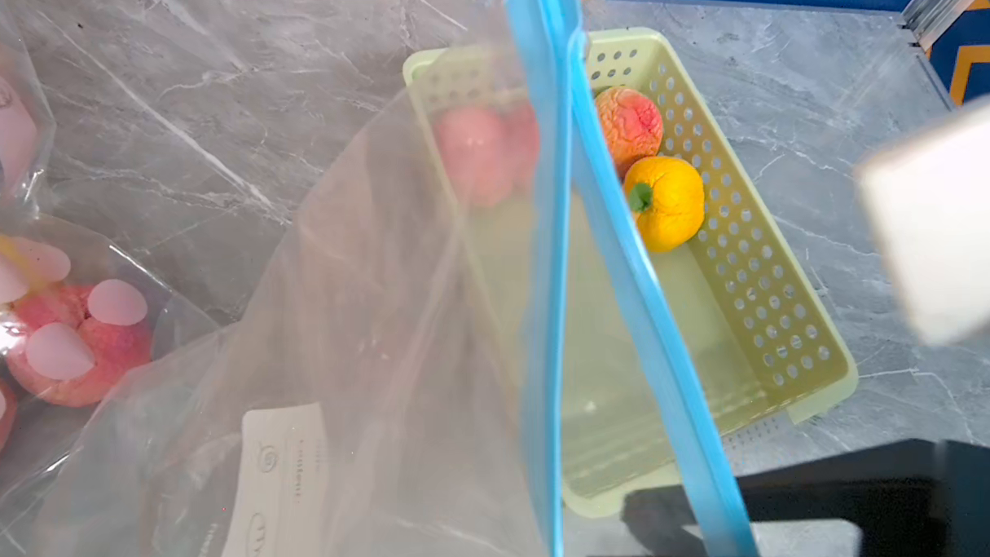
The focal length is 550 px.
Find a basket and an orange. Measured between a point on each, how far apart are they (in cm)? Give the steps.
Basket: pixel (772, 359), depth ≈ 41.0 cm
Orange: pixel (663, 186), depth ≈ 40.4 cm
Gap across the image ≈ 14.5 cm
Depth gap = 41.0 - 40.4 = 0.6 cm
Total distance = √(gap across the image² + depth gap²) = √(14.5² + 0.6²) = 14.5 cm
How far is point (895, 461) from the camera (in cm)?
13.0
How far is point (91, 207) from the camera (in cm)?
35.4
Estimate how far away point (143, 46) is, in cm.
40.9
